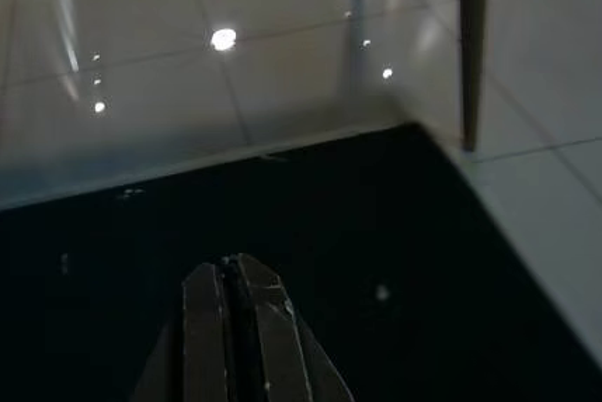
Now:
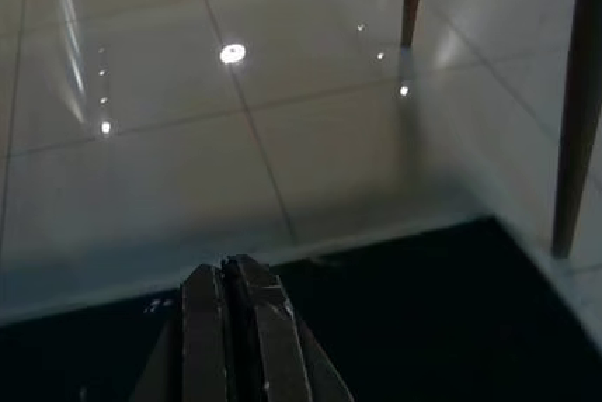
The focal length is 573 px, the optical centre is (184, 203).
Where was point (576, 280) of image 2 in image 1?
[478, 167]
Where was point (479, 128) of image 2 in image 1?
[413, 57]
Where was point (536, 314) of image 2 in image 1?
[445, 192]
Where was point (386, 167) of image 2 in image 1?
[332, 88]
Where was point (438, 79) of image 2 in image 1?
[384, 20]
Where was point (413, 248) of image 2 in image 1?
[348, 146]
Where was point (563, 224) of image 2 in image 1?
[469, 120]
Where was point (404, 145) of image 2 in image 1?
[349, 71]
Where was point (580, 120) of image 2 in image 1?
[472, 22]
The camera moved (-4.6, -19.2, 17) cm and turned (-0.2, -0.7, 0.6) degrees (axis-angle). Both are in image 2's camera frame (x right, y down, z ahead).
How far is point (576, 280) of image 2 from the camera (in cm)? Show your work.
In image 1: (478, 167)
Lens distortion: small
Corrected for the turn = (478, 167) rotated by (0.2, 0.7, -0.6) degrees = (487, 162)
Parallax in y = 162 - 280 = -118 px
Pixels from centre = 162 - 203 = -41 px
Depth = (focal length * move down - pixels from centre * move ahead) / parallax = (573 * (-19.2) - (-41) * 17) / (-118) = (-11001.6 - (-697)) / (-118) = -10304.6 / (-118) = 87.3 cm
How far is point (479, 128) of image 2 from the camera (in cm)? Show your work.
In image 1: (413, 57)
Lens distortion: small
Corrected for the turn = (413, 57) rotated by (0.2, 0.7, -0.6) degrees = (420, 52)
Parallax in y = 52 - 128 = -76 px
Pixels from centre = 52 - 203 = -151 px
Depth = (focal length * move down - pixels from centre * move ahead) / parallax = (573 * (-19.2) - (-151) * 17) / (-76) = (-11001.6 - (-2567)) / (-76) = -8434.6 / (-76) = 111.0 cm
